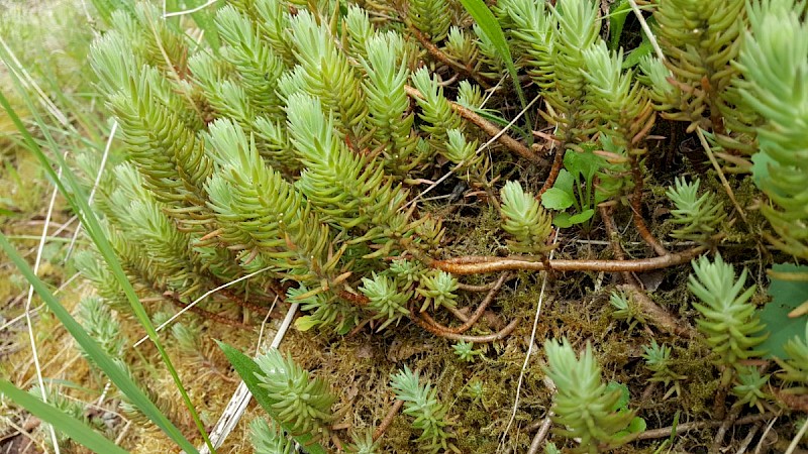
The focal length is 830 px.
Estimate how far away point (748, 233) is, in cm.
30.6
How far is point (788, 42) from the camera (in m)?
0.237
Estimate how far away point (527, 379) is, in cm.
33.0
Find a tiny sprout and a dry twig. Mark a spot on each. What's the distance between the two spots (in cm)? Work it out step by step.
Tiny sprout: pixel (694, 211), depth ≈ 30.3 cm
Dry twig: pixel (558, 264), depth ≈ 32.9 cm
Offset in the image plane ≈ 4.9 cm
Depth offset = 32.9 - 30.3 = 2.6 cm
Distance = √(offset in the image plane² + depth offset²) = √(4.9² + 2.6²) = 5.5 cm
